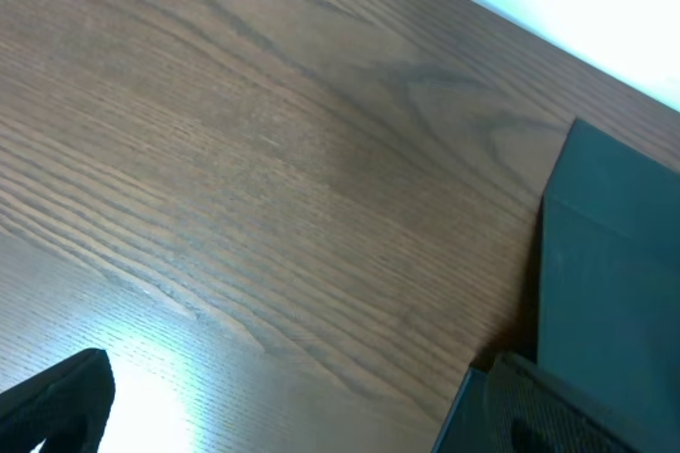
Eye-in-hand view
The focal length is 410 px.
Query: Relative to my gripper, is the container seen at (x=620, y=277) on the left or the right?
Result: right
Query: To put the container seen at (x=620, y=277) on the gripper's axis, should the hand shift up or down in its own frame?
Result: down
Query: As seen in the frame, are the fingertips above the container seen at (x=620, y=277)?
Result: no
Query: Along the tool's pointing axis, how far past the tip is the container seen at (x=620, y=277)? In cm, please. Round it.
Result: 22
